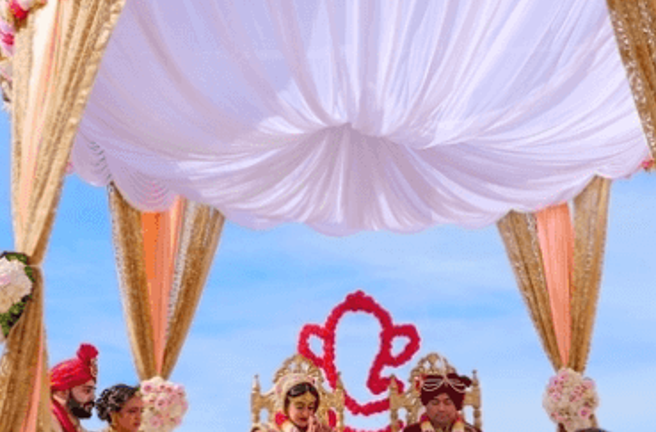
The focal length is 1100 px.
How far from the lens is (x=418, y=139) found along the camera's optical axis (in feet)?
22.2

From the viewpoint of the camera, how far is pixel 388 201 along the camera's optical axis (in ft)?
24.3

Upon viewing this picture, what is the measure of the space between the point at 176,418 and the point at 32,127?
2.82 m

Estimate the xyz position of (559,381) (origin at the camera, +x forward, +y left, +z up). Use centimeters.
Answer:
(732, -155, -111)

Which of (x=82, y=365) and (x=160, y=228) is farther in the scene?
(x=160, y=228)

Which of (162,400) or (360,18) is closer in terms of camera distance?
(360,18)

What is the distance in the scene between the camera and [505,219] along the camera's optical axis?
793 cm

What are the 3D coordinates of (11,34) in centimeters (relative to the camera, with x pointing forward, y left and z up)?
(550, 157, 90)

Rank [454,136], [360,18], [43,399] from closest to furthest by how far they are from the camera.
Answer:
1. [43,399]
2. [360,18]
3. [454,136]

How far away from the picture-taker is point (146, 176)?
281 inches

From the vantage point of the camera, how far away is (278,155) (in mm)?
6898

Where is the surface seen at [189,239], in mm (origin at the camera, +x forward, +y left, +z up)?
(7700, 972, -164)

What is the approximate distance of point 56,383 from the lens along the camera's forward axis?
5260mm

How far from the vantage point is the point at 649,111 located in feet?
16.6

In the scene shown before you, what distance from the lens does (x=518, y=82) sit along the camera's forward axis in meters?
6.12

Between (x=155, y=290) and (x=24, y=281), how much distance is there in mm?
2806

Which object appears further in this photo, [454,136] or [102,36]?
[454,136]

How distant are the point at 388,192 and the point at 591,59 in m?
1.87

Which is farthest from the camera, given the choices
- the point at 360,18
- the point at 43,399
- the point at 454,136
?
the point at 454,136

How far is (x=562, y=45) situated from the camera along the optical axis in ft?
19.1

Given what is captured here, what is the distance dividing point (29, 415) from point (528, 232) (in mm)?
4289

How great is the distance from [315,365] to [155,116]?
6.25 feet

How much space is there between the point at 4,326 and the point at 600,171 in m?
4.02
